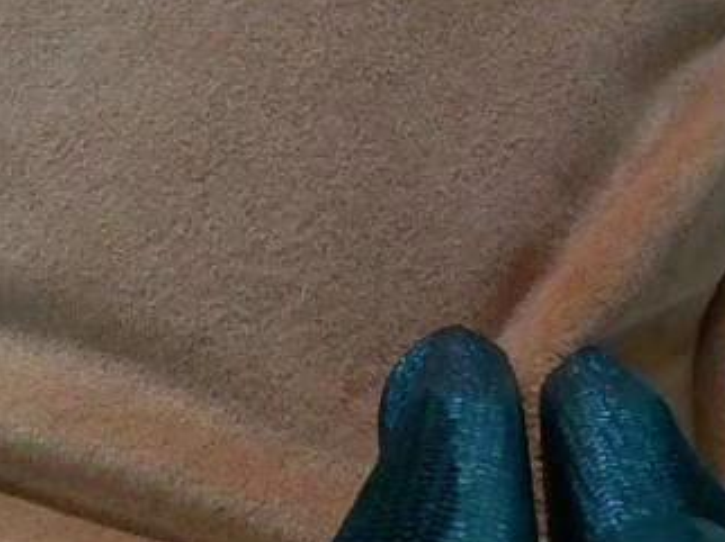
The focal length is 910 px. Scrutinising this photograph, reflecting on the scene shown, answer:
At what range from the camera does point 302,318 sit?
113mm

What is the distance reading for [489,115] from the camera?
11.2cm

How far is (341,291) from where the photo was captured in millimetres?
113

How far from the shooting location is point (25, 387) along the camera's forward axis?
0.12 meters

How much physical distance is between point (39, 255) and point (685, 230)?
0.08 metres

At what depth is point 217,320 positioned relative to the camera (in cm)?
11.6

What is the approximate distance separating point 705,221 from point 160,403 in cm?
7.1

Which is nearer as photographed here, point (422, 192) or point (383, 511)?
point (383, 511)

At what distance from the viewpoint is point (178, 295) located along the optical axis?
118 millimetres

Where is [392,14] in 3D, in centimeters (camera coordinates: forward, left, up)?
(11.6, -0.4, 3.2)

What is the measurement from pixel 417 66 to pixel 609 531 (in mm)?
68

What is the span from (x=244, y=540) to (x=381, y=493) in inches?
1.81

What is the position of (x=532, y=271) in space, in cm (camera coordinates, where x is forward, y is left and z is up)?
(10.8, -2.0, 0.0)

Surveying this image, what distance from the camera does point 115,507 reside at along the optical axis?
11.7 cm

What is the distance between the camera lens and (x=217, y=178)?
0.385 ft

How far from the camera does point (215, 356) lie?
0.380 ft

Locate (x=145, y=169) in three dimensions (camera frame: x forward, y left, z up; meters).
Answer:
(0.120, 0.027, 0.013)

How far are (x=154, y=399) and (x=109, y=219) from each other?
0.078 feet

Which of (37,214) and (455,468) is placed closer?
(455,468)

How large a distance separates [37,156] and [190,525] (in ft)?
0.17
